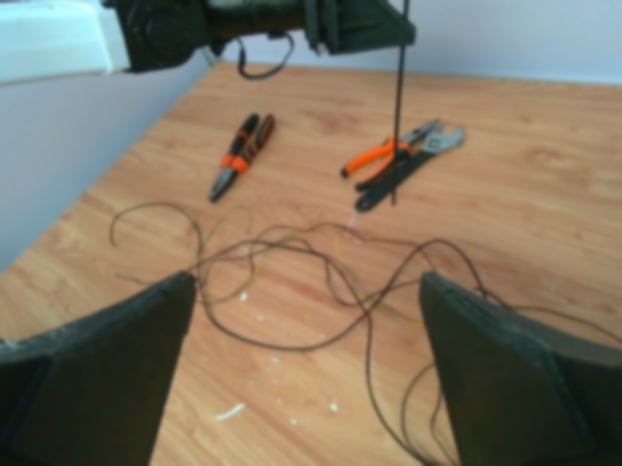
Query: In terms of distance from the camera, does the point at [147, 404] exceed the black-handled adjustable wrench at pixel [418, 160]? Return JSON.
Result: {"estimate": false}
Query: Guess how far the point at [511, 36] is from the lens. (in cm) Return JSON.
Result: {"estimate_cm": 54.4}
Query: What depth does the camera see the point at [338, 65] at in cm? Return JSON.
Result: {"estimate_cm": 74.4}
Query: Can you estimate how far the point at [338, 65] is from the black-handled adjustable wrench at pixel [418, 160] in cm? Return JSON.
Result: {"estimate_cm": 33.6}
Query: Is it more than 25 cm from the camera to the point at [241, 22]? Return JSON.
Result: {"estimate": true}
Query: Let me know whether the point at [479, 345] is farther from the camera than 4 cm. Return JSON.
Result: {"estimate": true}
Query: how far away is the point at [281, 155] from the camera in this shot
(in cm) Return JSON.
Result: {"estimate_cm": 62.6}
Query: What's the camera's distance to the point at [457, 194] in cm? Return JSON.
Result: {"estimate_cm": 47.4}
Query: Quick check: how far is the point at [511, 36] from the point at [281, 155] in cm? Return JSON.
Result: {"estimate_cm": 38.5}
